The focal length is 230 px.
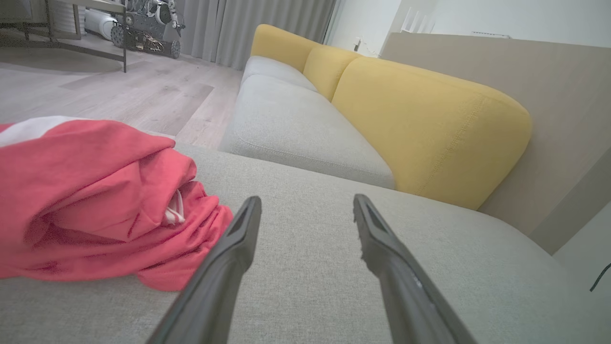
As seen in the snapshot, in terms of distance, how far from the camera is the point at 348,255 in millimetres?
308

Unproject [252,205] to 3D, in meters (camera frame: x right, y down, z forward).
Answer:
(-0.022, 0.009, 0.096)

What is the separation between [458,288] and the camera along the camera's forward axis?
323 mm

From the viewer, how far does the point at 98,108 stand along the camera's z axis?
1173 millimetres

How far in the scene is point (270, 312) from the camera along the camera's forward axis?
21.9 cm

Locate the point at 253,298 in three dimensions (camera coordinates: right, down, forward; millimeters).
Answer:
(-51, 113, 225)

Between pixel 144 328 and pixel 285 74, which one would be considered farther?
pixel 285 74

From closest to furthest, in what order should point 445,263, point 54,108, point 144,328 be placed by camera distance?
point 144,328
point 445,263
point 54,108

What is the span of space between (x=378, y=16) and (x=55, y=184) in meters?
2.363

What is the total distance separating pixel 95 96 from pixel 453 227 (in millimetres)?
1799

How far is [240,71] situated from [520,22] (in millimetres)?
3090

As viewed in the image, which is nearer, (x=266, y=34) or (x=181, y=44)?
(x=266, y=34)

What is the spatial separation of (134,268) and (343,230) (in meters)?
0.255

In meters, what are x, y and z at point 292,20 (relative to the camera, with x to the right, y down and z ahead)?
(-0.183, -2.276, 3.229)

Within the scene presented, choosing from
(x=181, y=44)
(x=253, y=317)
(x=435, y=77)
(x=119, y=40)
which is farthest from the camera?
(x=181, y=44)

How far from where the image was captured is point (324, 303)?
0.798 feet

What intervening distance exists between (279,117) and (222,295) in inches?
29.91

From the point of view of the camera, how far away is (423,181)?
2.471 feet

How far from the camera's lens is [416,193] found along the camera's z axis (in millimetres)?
774

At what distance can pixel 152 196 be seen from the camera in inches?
8.35

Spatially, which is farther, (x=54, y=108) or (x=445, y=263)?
(x=54, y=108)

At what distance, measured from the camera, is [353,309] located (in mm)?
248

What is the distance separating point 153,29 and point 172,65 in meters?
0.628
